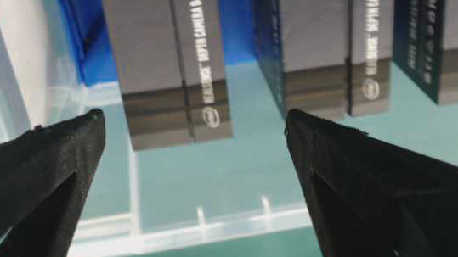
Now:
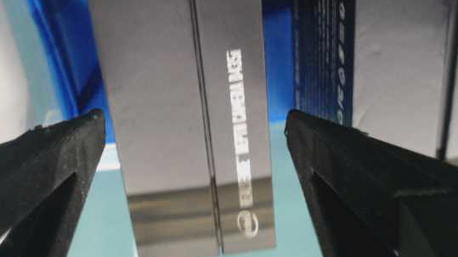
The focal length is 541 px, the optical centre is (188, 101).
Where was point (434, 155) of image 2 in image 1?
[343, 65]
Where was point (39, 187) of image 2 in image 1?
on the gripper
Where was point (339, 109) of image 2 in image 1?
[275, 31]
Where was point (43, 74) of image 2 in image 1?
[57, 19]
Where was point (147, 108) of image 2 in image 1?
[134, 27]
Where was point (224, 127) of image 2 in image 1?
[190, 42]
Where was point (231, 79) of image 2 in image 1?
[192, 4]
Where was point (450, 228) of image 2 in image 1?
on the gripper
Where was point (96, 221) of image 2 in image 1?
hidden
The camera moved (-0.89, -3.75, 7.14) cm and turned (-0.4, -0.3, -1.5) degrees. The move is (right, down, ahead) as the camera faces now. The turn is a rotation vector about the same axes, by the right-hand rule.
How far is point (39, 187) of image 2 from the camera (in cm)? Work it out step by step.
Same point in image 1: it moves with the camera, so can't triangulate
Depth by eye ~ 12.0 cm
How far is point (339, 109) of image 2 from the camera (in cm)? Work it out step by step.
Same point in image 1: (275, 31)
Lens distortion: small
With the camera's turn undone = (275, 31) rotated by (0.4, 0.3, 1.5) degrees = (280, 29)
Disparity in y = 29 - 109 = -80 px
Pixels from centre = 29 - 101 = -72 px
Depth = (focal length * move down - pixels from centre * move ahead) / disparity = (541 * (-3.75) - (-72) * 7.14) / (-80) = (-2028.75 - (-514.08)) / (-80) = -1514.67 / (-80) = 18.9 cm
